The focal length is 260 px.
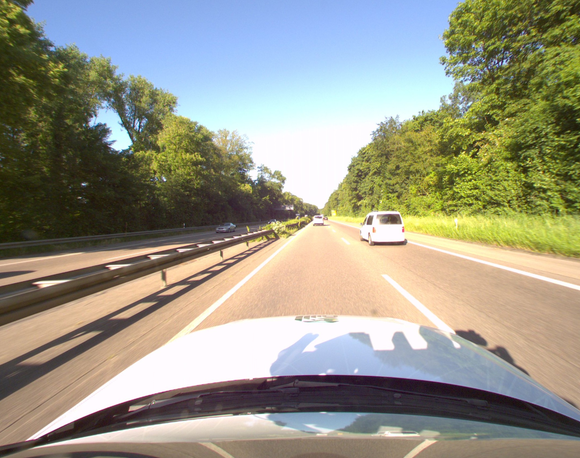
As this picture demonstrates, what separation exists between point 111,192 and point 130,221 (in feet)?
15.9

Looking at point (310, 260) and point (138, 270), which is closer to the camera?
point (138, 270)

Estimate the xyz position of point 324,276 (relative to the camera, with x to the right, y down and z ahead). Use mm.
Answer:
(925, 1186, 6741)

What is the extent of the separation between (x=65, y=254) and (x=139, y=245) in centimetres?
500

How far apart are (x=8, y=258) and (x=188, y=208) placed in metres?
23.8

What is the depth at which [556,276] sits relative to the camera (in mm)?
5813

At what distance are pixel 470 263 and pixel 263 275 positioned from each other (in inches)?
243

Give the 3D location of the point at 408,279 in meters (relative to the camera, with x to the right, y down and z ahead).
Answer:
(2.78, 1.17, 5.95)

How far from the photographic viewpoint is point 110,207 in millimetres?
27413

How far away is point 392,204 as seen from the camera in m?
39.9

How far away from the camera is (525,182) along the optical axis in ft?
49.5

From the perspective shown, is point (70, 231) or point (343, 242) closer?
point (343, 242)

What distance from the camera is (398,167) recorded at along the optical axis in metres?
38.1

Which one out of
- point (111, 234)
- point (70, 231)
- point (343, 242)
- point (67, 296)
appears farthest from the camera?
point (111, 234)

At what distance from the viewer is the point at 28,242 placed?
16579mm

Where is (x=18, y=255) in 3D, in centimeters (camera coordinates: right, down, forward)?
(-1469, 138, 1584)

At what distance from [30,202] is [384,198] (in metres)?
42.4

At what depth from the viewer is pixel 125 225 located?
27.1 m

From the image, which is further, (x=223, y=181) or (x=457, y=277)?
(x=223, y=181)

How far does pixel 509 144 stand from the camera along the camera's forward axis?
54.9 ft

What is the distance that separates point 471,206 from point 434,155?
47.6ft

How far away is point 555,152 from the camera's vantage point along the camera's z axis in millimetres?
12247

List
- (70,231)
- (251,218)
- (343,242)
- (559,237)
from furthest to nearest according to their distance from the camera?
1. (251,218)
2. (70,231)
3. (343,242)
4. (559,237)
